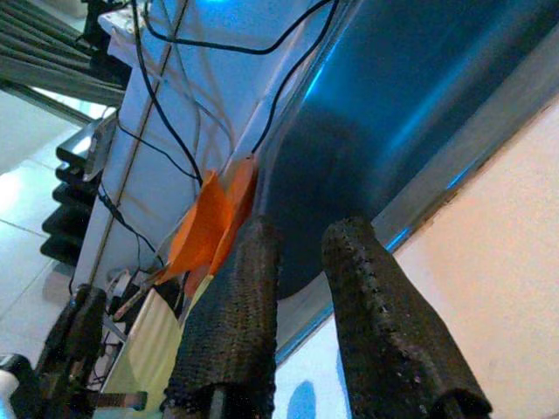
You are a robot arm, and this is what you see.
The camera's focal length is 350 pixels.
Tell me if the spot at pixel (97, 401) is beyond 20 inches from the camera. No.
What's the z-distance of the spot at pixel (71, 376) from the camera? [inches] 10 inches.
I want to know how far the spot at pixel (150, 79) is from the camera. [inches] 21 inches.
